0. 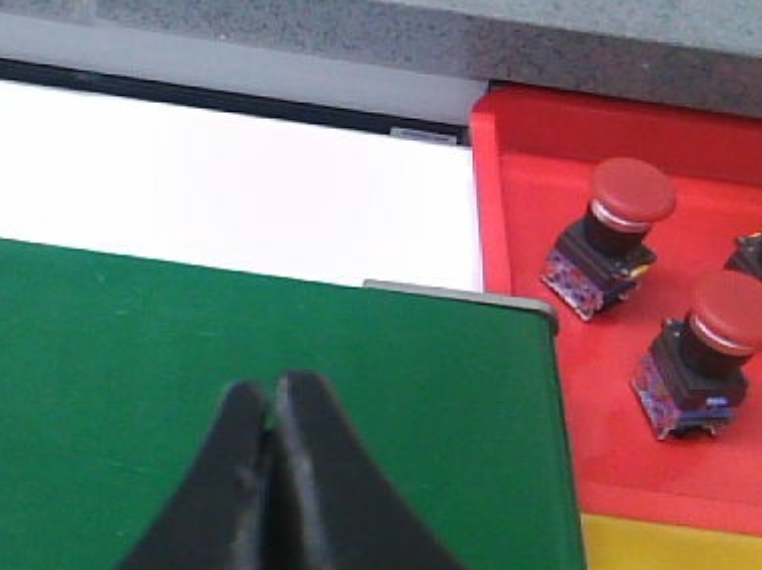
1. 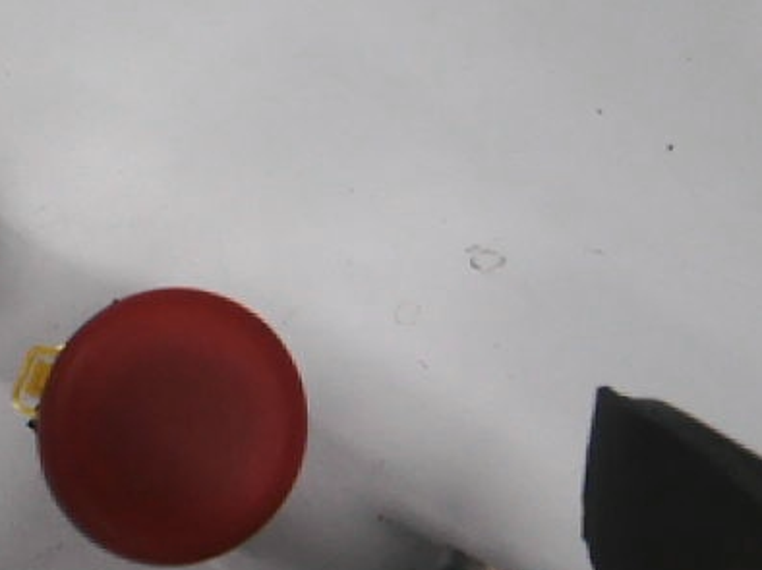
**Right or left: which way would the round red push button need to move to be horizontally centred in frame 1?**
right

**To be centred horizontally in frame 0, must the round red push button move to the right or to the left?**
left

